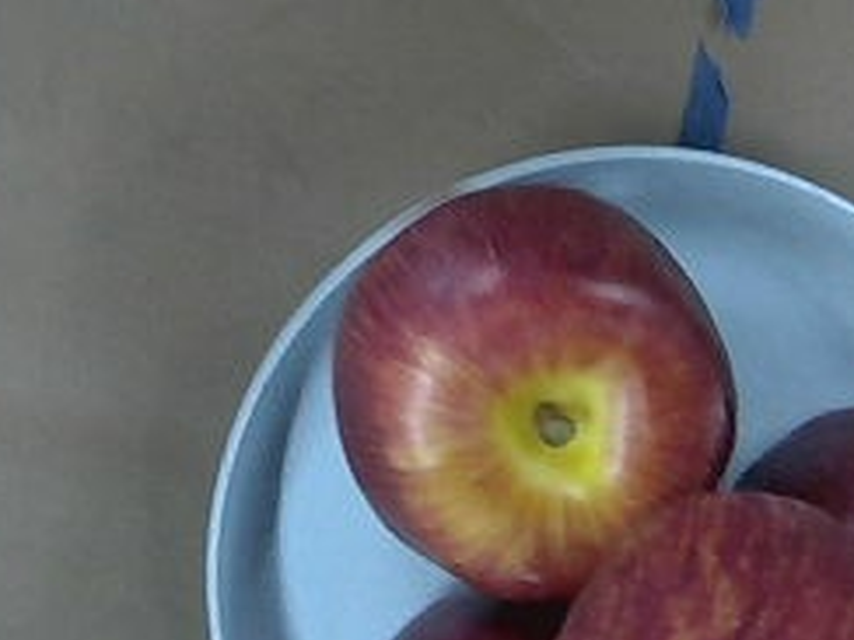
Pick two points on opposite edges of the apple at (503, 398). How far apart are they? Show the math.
Real size ≈ 7.1 cm
Edges: (371, 501), (678, 263)
Size in pixels = sqrt((678 - 371)^2 + (501 - 263)^2) = 388 px
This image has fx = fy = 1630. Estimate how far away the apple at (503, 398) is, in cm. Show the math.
Distance from the camera = focal length * real size / size in pixels = 1630 * 7.1 / 388 = 29.8 cm
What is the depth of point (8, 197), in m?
0.36
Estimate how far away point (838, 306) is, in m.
0.35
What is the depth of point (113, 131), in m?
0.36
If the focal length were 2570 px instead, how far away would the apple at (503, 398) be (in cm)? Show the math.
Distance from the camera = focal length * real size / size in pixels = 2570 * 7.1 / 388 = 47.0 cm
